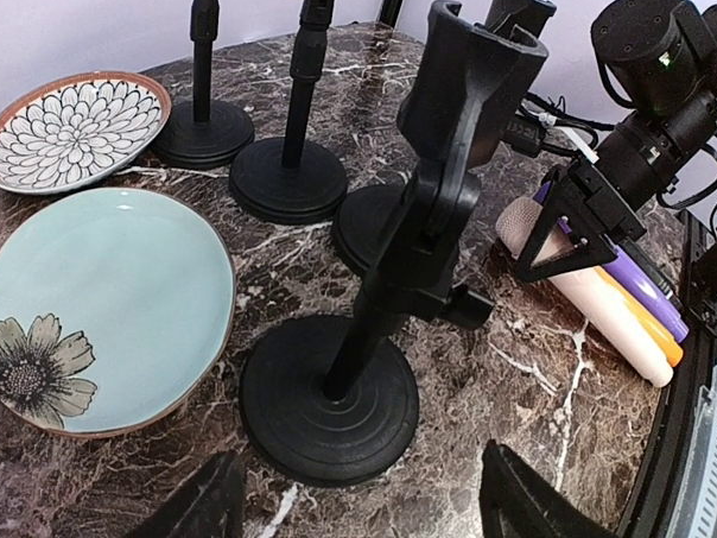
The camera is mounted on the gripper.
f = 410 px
Question: Would the centre of the photo get closer to the flower-patterned plate @ [108, 291] if the flower-patterned plate @ [108, 291] were nudged slightly leftward?
Answer: no

Question: Suppose someone pokes the flower-patterned plate @ [108, 291] so it slides left in the picture; does it go toward the centre or away from the centre of the frame?
Answer: away from the centre

Question: If a tag for the gripper must sit beside it facing away from the purple microphone, should it go on the gripper's left or right side?
Answer: left

